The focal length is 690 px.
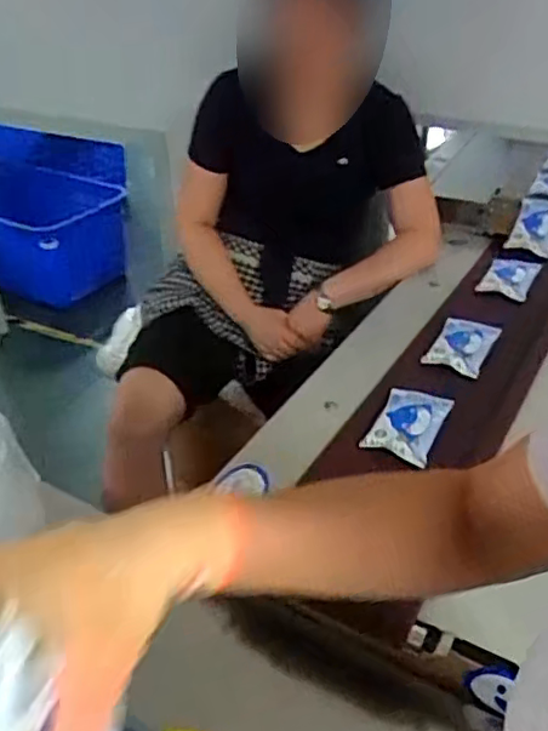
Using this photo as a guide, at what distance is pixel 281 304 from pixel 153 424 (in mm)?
354

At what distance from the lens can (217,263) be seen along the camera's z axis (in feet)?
4.872

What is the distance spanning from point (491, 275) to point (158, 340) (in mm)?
640

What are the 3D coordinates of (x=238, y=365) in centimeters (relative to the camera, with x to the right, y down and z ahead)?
(-7.5, 0.0, 145.1)

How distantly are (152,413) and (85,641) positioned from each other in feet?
3.632

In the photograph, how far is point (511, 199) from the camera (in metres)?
1.342

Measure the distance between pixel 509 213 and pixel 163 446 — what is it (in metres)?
0.822

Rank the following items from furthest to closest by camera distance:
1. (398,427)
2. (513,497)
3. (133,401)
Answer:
(133,401) → (398,427) → (513,497)

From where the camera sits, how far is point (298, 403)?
3.211 ft

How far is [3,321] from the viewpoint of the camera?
2733 mm

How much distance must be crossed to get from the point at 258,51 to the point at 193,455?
794mm

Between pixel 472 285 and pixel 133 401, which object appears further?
pixel 133 401

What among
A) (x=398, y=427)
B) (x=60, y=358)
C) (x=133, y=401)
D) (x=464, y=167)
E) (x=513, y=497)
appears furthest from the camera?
(x=60, y=358)

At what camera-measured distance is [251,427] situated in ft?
4.953

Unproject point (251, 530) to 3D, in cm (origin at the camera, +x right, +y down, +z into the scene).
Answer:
(-1.1, 8.2, 34.4)

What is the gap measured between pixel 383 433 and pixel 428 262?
50.7 cm

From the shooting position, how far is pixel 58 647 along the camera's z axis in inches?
10.39

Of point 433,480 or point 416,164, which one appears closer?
point 433,480

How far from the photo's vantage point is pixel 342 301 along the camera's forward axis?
1299 mm

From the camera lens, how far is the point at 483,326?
3.514 feet

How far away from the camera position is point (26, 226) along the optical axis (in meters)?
2.745

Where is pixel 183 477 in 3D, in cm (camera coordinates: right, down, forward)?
(-19.0, 23.5, 145.4)

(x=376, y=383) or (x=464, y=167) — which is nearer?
(x=376, y=383)
